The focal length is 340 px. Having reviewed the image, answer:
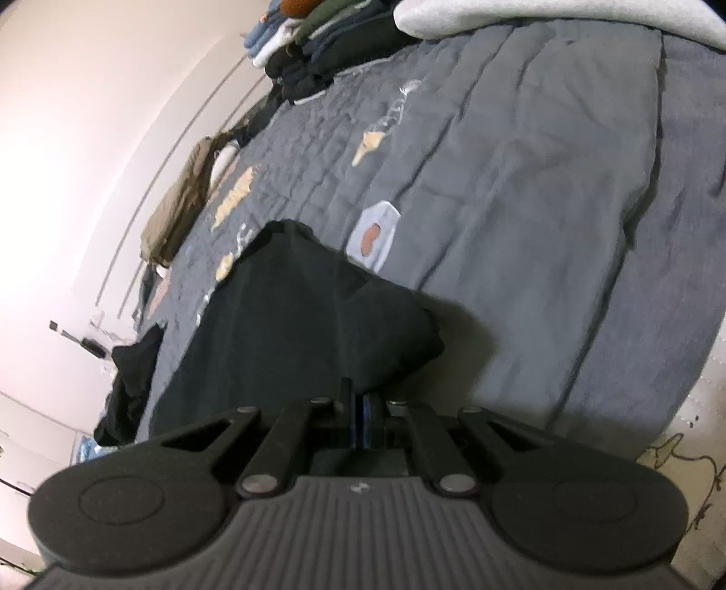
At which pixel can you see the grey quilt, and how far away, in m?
[522, 204], 0.166 m

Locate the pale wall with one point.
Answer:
(68,136)

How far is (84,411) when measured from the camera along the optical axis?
176.2cm

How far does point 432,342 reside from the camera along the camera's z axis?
0.472ft

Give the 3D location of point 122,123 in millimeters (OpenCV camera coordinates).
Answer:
(-1274, -971, 1279)

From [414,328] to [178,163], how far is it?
1.82 m

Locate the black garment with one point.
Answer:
(295, 327)

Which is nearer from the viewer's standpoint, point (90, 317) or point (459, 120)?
point (459, 120)

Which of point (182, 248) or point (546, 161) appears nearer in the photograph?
point (546, 161)

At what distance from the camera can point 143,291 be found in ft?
4.97

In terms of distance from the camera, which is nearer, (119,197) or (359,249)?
(359,249)

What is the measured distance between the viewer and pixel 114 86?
116.7 centimetres

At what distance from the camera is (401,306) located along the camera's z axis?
6.08 inches

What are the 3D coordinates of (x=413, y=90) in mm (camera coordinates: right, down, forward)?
(61, -243, 326)

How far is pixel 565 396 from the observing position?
0.12 meters

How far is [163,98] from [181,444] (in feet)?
6.47

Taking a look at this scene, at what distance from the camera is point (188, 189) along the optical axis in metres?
1.30

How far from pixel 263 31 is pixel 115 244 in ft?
4.84

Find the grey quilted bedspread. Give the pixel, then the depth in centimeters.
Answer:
(522, 182), 17.1 centimeters

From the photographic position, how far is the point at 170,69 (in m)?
1.28

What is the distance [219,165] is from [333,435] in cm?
156.1
